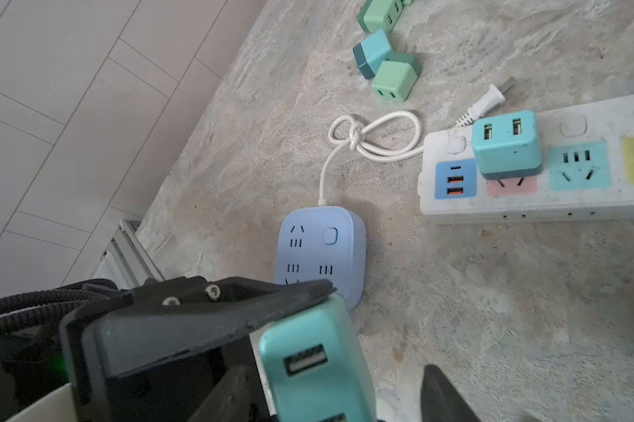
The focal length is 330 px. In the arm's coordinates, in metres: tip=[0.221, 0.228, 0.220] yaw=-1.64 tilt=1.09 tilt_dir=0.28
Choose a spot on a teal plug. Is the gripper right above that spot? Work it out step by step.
Teal plug: at (320, 378)
Spot straight below the gripper: (341, 381)
Gap right in the image ≈ -0.006 m
Gap up in the image ≈ 0.001 m
Image right, in the arm's axes = (cos(yaw), sin(yaw)) = (cos(-1.64), sin(-1.64)) = (-0.069, -0.998)
Image up, in the arm's axes = (-sin(yaw), cos(yaw)) = (0.998, -0.069)
Move = gap right * image right + gap up * image up = -0.006 * (-0.069, -0.998) + 0.001 * (0.998, -0.069) = (0.001, 0.006) m
Target = tip + move = (0.221, 0.228) + (0.001, 0.006) = (0.222, 0.234) m
Length of the move = sqrt(0.001^2 + 0.006^2) = 0.006 m
Lined up (within 0.02 m)? 0.006 < 0.02, so yes
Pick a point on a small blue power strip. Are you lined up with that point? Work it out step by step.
Small blue power strip: at (320, 246)
Spot straight below the gripper: (341, 381)
Gap right in the image ≈ -0.127 m
Gap up in the image ≈ 0.120 m
Image right, in the arm's axes = (cos(yaw), sin(yaw)) = (cos(-1.64), sin(-1.64)) = (-0.069, -0.998)
Image up, in the arm's axes = (-sin(yaw), cos(yaw)) = (0.998, -0.069)
Move = gap right * image right + gap up * image up = -0.127 * (-0.069, -0.998) + 0.120 * (0.998, -0.069) = (0.129, 0.118) m
Target = tip + move = (0.221, 0.228) + (0.129, 0.118) = (0.350, 0.346) m
Length of the move = sqrt(0.129^2 + 0.118^2) = 0.175 m
Lined up (within 0.02 m)? 0.175 >= 0.02, so no
